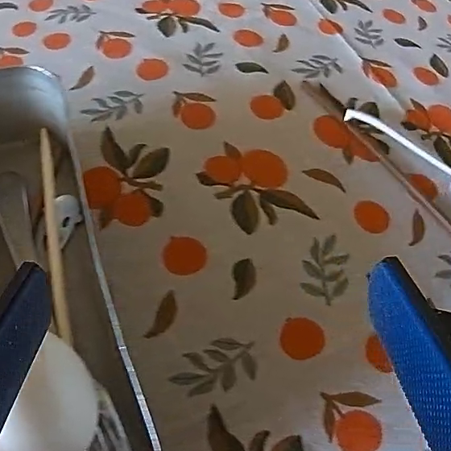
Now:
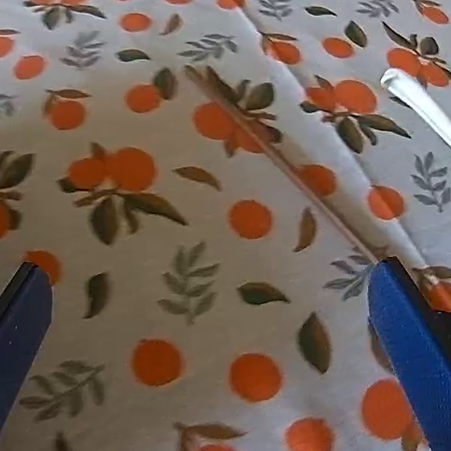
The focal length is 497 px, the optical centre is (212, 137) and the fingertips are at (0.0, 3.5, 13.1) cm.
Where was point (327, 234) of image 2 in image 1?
[433, 232]
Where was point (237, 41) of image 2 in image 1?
[342, 63]
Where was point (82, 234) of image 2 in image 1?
[225, 224]
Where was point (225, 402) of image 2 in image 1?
[362, 373]
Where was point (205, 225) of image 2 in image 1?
[335, 220]
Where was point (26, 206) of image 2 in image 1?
[166, 196]
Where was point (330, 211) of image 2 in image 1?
[437, 213]
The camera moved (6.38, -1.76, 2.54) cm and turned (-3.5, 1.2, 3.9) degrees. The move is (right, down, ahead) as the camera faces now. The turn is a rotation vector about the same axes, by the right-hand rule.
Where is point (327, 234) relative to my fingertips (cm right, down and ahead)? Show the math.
In image 1: (433, 232)
Lens distortion: too large to triangulate
Depth ~ 22.9 cm
Right of the camera ~ 5.5 cm
Down from the camera ~ 4.6 cm
Offset = (right, down, depth) - fingertips = (5.5, 4.6, 22.9) - (0.0, 3.5, 13.1) = (5.5, 1.1, 9.8) cm
Would closing now pinch that exact spot? no
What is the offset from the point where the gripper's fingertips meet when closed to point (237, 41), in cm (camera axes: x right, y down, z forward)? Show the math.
In image 1: (342, 63)
Lens distortion: small
Without the rotation = (342, 63) rotated by (3.5, -1.2, -3.9) degrees = (326, 24)
Shift in x = 326 - 237 = 89 px
Pixels from centre = 326 - 212 = 114 px
Depth = (focal length * move right - pixels from centre * move ahead) / shift = (497 * 6.38 - 114 * 2.54) / 89 = (3170.86 - 289.56) / 89 = 2881.3 / 89 = 32.4 cm
Right of the camera ~ 1.7 cm
Down from the camera ~ -6.4 cm
Offset = (right, down, depth) - fingertips = (1.7, -6.4, 32.4) - (0.0, 3.5, 13.1) = (1.7, -9.9, 19.3) cm
Would closing now pinch that exact spot? no
